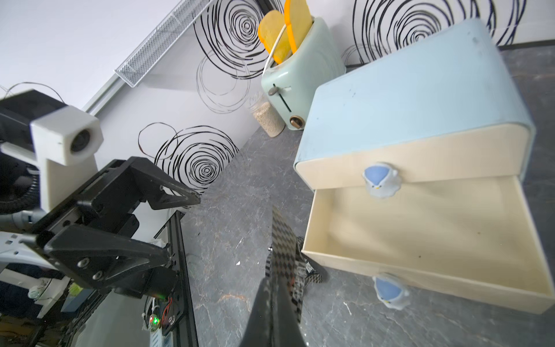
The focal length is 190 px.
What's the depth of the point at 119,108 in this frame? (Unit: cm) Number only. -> 58.5
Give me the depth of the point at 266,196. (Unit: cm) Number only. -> 48.1
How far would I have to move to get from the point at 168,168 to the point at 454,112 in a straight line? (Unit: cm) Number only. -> 75.4
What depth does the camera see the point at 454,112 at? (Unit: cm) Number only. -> 13.6
